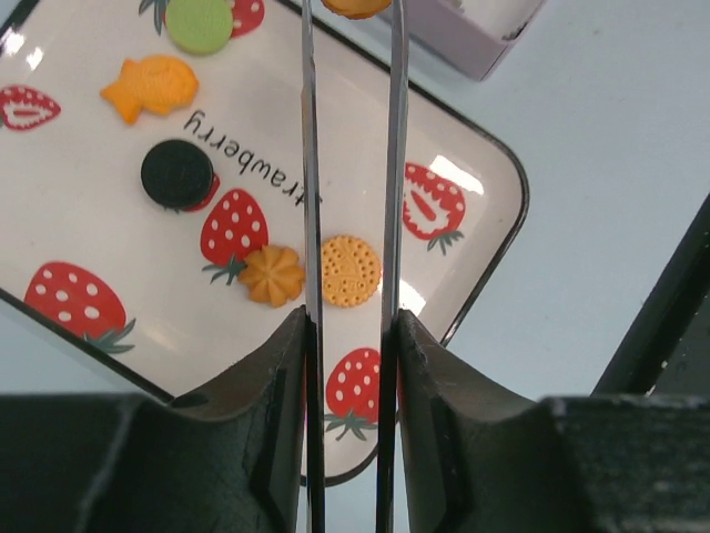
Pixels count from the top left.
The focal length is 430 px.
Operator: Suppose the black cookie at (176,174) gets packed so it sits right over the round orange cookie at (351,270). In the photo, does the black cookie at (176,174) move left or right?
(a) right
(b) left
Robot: (a) right
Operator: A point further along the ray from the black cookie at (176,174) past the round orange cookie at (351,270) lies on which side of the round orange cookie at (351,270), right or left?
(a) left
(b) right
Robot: (b) right
